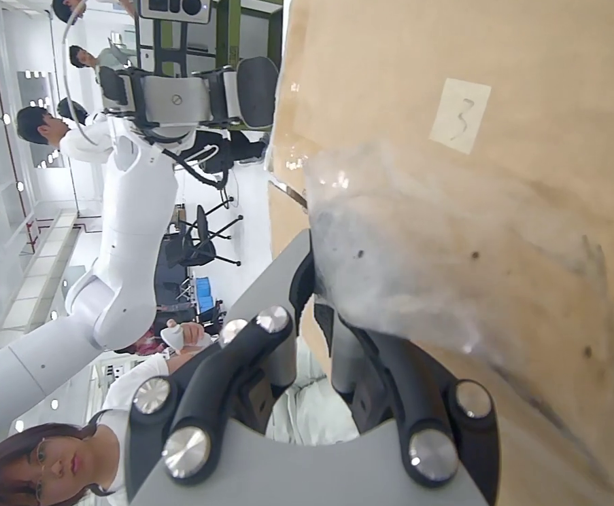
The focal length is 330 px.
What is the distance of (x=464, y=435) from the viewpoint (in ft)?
0.20

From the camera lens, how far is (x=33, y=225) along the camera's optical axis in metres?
5.86

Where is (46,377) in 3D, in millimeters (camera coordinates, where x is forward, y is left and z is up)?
(450, 356, -170)

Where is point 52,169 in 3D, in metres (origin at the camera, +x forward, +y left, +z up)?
(5.716, 4.557, 1.479)

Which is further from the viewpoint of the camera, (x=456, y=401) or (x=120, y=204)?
(x=120, y=204)

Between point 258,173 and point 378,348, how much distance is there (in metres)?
2.84

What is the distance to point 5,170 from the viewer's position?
218.30 inches

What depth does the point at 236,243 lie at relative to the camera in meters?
3.57

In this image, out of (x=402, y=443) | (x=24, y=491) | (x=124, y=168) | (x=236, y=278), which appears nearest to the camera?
(x=402, y=443)

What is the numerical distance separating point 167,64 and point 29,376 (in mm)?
439

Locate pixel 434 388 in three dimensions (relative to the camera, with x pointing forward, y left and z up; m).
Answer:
(0.069, -0.027, -0.029)

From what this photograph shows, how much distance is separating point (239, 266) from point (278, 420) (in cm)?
276.8

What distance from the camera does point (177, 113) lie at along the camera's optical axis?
28.0 centimetres

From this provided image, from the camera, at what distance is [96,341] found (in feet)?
1.56

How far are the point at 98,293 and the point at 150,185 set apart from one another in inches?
7.35

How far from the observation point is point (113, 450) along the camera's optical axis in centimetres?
87.0

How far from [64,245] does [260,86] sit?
6898 mm

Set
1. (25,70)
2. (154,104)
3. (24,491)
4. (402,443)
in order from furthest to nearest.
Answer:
(25,70) → (24,491) → (154,104) → (402,443)

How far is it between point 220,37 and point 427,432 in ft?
6.46

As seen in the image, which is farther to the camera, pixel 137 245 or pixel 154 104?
pixel 137 245

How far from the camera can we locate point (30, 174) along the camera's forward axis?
18.847 ft

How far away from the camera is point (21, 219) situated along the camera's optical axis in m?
5.84

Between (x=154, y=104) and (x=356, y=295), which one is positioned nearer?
(x=356, y=295)
